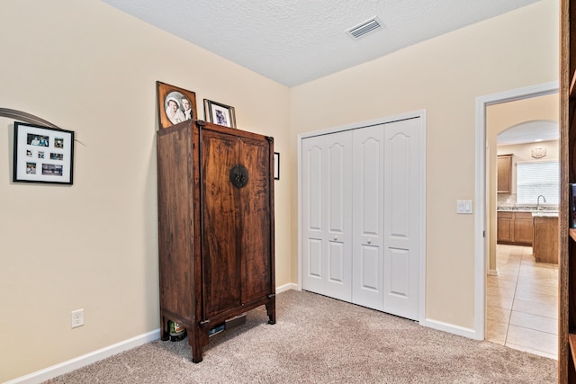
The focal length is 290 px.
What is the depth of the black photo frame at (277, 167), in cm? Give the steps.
Opposite edges: (276, 152), (276, 180)
Real size ≈ 35.0 cm
Size in the image = 180 − 152 = 28 px
Distance from the camera = focal length × real size / size in the image = 290 × 35.0 / 28 = 362.5 cm
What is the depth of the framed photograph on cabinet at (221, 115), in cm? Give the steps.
Opposite edges: (203, 99), (235, 127)
Real size ≈ 43.6 cm
Size in the image = √((235 − 203)² + (127 − 99)²) = 43 px
Distance from the camera = focal length × real size / size in the image = 290 × 43.6 / 43 = 294.0 cm
